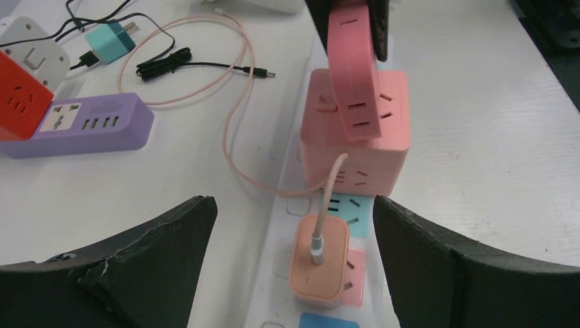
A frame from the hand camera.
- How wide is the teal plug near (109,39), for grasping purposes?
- Maybe 1.6 inches.
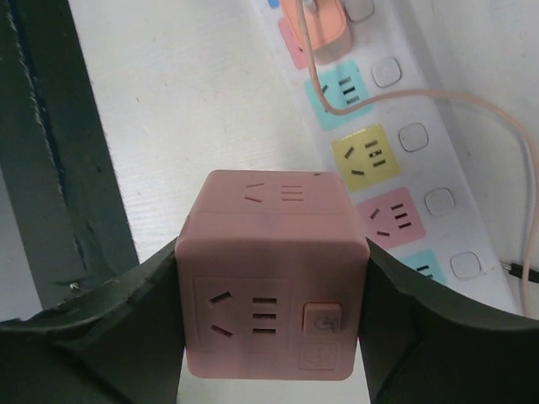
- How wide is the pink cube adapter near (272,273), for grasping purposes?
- Maybe 2.2 inches.
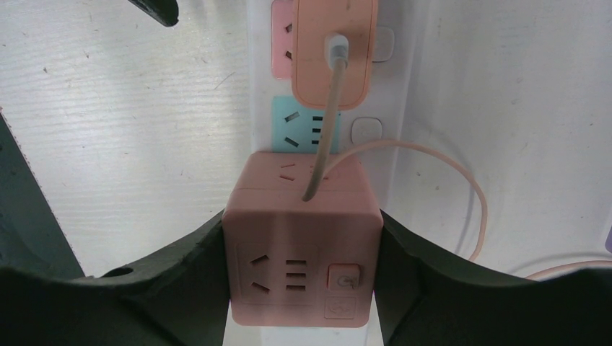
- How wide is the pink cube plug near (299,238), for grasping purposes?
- Maybe 2.2 inches.
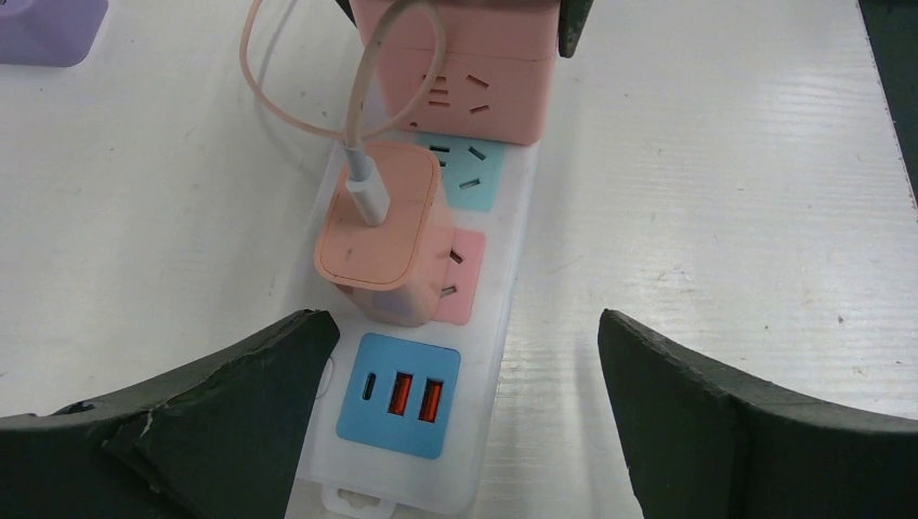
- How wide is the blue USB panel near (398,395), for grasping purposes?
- Maybe 1.4 inches.
